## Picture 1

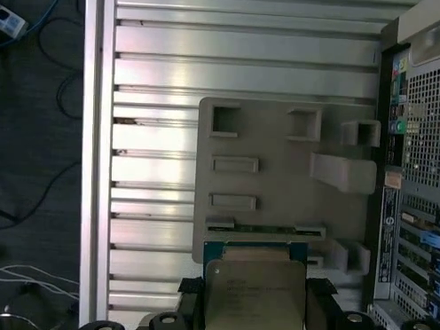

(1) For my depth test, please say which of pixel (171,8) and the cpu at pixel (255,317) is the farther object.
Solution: Pixel (171,8), it's more distant.
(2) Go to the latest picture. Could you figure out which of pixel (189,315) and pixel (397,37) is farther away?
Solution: Pixel (397,37) is the farther one.
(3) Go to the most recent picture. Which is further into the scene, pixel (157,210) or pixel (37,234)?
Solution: Probably pixel (37,234).
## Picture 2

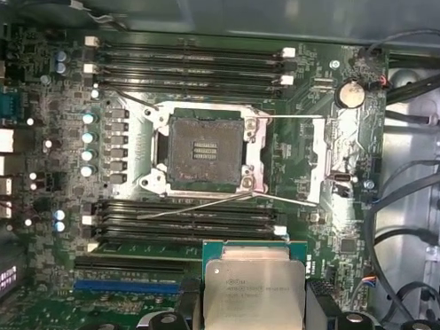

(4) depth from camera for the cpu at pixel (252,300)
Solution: Its depth is about 15 cm.
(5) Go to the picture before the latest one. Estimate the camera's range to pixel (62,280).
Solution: It's roughly 129 cm from the lens.
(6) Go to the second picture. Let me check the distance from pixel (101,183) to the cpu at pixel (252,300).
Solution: Somewhere around 19 cm.
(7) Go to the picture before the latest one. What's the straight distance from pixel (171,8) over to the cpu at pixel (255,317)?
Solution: Just about 38 cm.
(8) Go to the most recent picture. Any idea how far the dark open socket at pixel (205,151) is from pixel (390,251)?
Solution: ~19 cm
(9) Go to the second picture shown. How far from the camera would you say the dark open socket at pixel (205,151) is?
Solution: The dark open socket at pixel (205,151) sits about 28 cm away.
